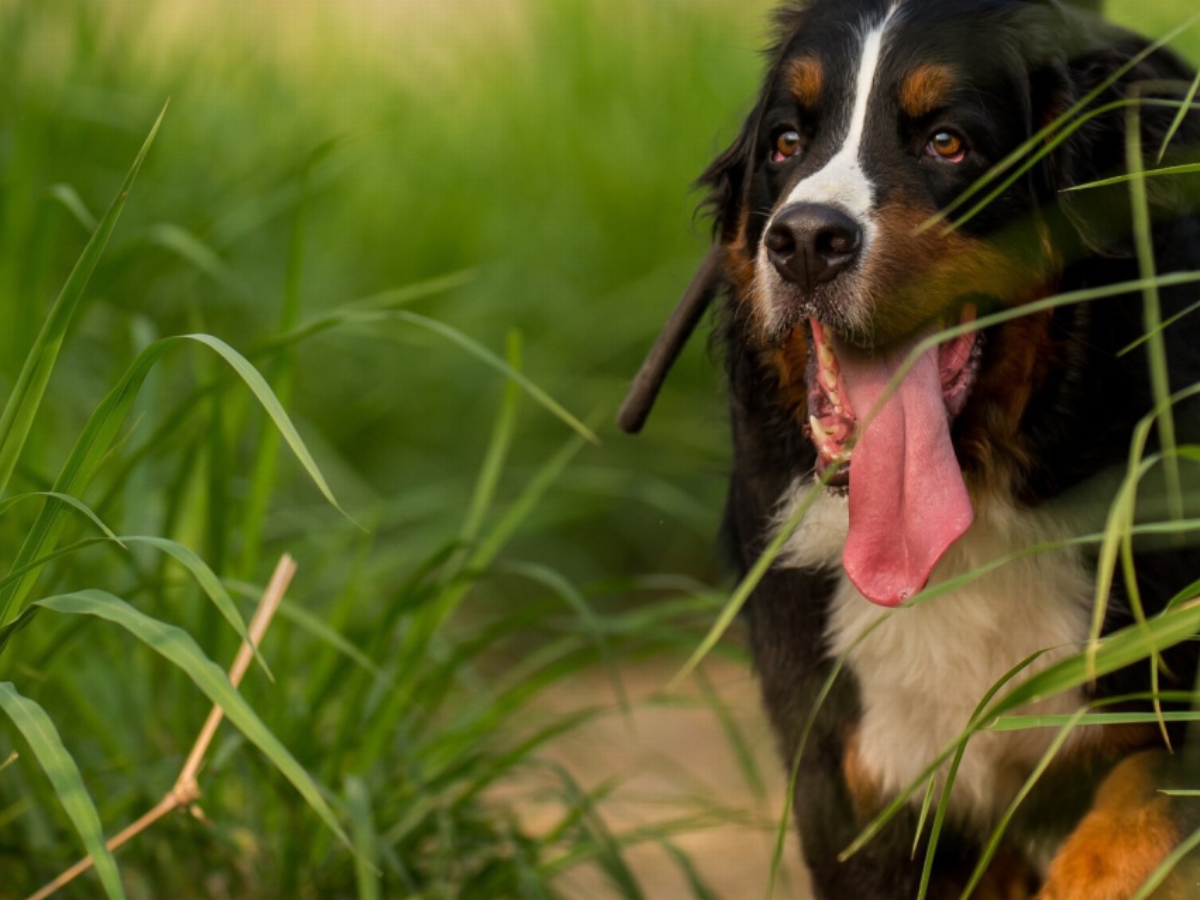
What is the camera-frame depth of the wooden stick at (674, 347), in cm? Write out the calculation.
Edge pixels: (720, 247), (622, 431)
Actual size across the view ≈ 25.2 cm
Size in pixels = √((720 − 622)² + (431 − 247)²) = 208 px
Focal length ≈ 4310 px
Depth = focal length × actual size ÷ size in pixels = 4310 × 25.2 ÷ 208 = 522.2 cm
